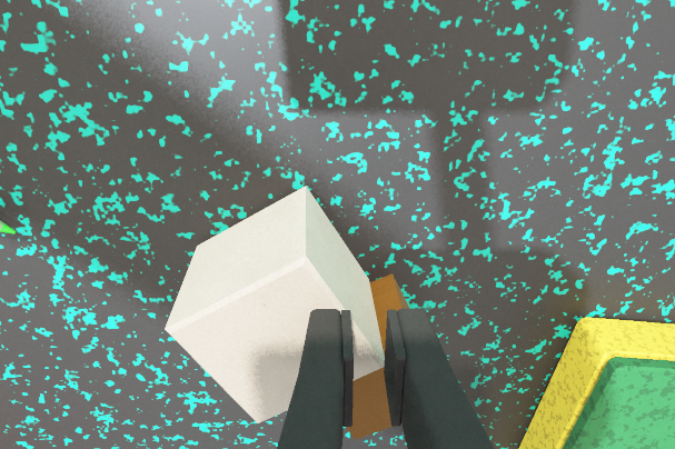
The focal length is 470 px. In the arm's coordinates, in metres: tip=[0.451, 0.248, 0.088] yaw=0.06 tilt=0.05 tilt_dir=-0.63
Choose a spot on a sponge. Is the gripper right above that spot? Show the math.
Sponge: pixel (613, 397)
Spot straight below the gripper: (352, 250)
Offset right in the picture ≈ 0.091 m
Offset up in the picture ≈ -0.047 m
Picture right, in the arm's axes = (cos(yaw), sin(yaw)) = (cos(0.06), sin(0.06)) = (0.998, 0.060)
Picture up, in the arm's axes = (-sin(yaw), cos(yaw)) = (-0.060, 0.998)
Move = offset right × picture right + offset up × picture up = 0.091 × (0.998, 0.060) + (-0.047) × (-0.060, 0.998) = (0.094, -0.041) m
Goal = tip + move = (0.451, 0.248) + (0.094, -0.041) = (0.545, 0.207) m
Length of the move = √(0.094² + (-0.041)²) = 0.103 m
Lined up (within 0.02 m)? 0.103 ≥ 0.02, so no
